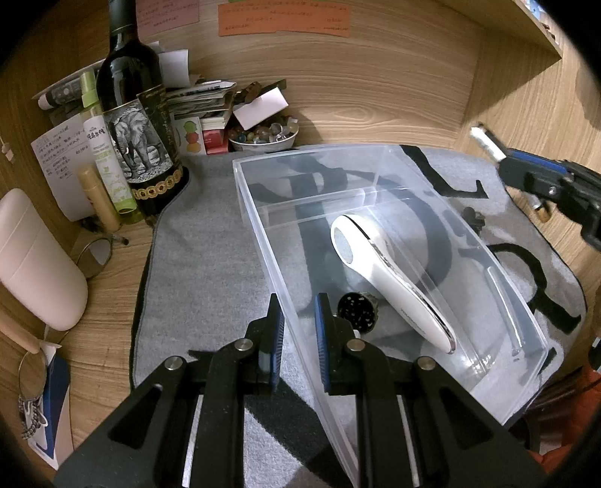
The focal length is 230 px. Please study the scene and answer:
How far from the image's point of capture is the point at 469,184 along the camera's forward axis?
33.0 cm

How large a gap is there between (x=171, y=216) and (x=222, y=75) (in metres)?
0.246

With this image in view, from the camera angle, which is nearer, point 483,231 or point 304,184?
point 304,184

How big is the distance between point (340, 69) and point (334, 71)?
1.2 centimetres

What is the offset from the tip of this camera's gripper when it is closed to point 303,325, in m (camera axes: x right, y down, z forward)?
(0.003, 0.029, 0.041)

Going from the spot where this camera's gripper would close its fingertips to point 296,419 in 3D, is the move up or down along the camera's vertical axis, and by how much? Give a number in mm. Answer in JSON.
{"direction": "down", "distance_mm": 86}

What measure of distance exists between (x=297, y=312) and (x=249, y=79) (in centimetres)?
35.0

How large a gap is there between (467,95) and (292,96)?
409mm

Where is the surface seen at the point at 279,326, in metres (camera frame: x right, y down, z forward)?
(-0.009, 0.035, 0.092)

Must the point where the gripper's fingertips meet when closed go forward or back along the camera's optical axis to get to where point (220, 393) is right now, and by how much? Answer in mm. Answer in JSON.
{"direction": "back", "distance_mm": 77}

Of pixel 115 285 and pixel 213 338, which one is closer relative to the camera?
pixel 213 338

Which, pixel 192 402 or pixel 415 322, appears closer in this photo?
pixel 192 402

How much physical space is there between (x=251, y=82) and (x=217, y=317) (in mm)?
346

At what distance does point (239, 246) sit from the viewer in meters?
0.221

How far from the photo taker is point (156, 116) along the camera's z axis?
0.532 ft

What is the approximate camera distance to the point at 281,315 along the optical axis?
0.103 meters

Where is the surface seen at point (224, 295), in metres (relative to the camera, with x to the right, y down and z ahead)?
(-0.065, 0.045, 0.187)

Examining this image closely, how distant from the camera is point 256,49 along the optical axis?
26.0 centimetres

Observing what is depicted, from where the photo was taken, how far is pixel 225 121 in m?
0.257

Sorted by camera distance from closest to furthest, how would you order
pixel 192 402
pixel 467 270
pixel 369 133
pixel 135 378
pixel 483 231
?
pixel 192 402
pixel 135 378
pixel 467 270
pixel 483 231
pixel 369 133

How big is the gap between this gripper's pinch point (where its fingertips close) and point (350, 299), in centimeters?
5.1

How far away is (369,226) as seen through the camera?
0.185m

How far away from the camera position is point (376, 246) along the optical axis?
6.88 inches

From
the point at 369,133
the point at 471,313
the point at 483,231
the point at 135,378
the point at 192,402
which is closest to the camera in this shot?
the point at 192,402

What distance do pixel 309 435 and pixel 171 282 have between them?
17.5 cm

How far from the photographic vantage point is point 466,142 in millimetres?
404

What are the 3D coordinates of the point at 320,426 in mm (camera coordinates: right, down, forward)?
(14, 126, 121)
